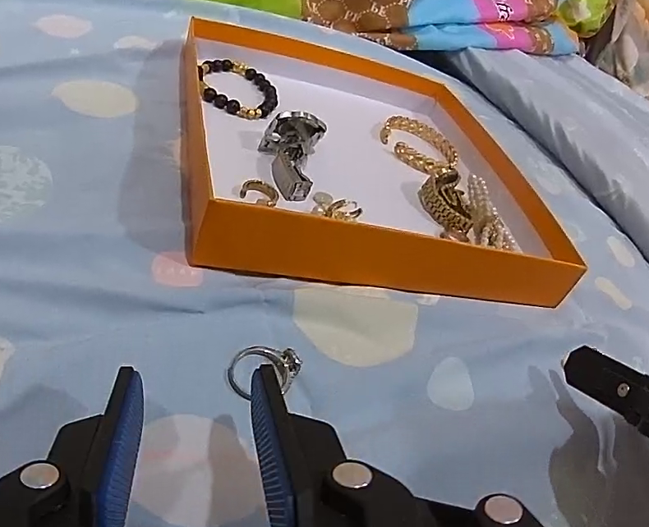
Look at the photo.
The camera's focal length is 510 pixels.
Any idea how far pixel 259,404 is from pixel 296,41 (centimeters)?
29.4 cm
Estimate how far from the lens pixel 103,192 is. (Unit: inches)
7.6 in
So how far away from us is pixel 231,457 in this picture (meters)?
0.138 m
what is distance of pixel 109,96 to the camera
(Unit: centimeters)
24.5 cm
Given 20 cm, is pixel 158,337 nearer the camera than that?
yes
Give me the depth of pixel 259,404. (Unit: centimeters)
11.0 cm
